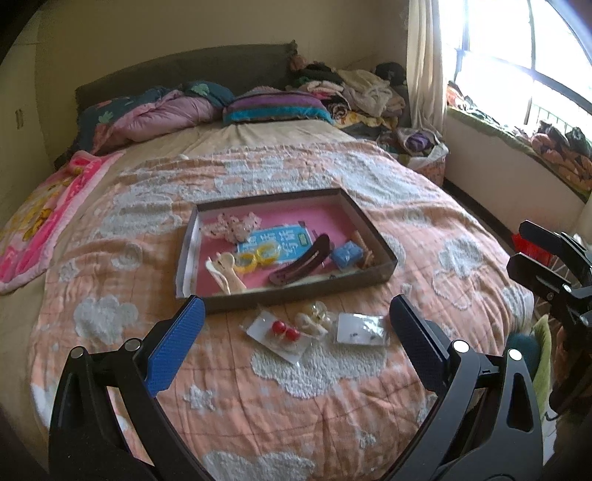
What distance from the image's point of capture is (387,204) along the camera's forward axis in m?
0.487

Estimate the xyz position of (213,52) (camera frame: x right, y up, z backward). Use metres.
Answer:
(-0.726, 1.612, -1.428)

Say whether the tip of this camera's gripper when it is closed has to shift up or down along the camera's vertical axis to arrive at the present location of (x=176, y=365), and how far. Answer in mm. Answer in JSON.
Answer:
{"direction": "down", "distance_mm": 19}

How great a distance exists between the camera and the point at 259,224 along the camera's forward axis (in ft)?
1.327

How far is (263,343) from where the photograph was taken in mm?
240

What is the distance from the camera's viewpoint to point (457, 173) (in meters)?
1.448

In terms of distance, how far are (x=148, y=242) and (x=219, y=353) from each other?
0.263m

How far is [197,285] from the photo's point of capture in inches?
12.08

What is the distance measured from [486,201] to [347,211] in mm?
1580

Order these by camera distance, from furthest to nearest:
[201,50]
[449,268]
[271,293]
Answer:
[201,50] → [449,268] → [271,293]

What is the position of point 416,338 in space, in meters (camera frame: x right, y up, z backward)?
(0.050, -0.043, -0.078)

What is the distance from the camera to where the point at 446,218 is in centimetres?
45.4

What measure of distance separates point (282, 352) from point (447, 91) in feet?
7.068

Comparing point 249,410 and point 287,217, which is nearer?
point 249,410

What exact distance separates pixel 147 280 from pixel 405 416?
0.407 m

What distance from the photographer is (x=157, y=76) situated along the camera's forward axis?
134.2 cm

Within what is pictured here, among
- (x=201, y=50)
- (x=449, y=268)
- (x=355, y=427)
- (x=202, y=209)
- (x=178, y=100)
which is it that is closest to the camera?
(x=355, y=427)

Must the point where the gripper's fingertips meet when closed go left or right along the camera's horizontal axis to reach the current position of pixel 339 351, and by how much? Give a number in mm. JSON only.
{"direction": "right", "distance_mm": 53}

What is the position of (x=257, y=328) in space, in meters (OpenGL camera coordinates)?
(-0.045, -0.110, -0.253)

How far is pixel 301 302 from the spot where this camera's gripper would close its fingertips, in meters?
0.173

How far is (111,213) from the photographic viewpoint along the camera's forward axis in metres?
0.447

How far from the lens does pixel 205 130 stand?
1.081 meters

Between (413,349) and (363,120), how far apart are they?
186.8 cm

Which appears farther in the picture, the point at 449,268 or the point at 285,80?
the point at 285,80

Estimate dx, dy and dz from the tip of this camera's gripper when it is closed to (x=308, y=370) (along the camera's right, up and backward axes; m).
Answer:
(0.014, -0.119, -0.095)

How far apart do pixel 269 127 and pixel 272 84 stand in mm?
1032

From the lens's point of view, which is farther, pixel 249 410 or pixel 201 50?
pixel 201 50
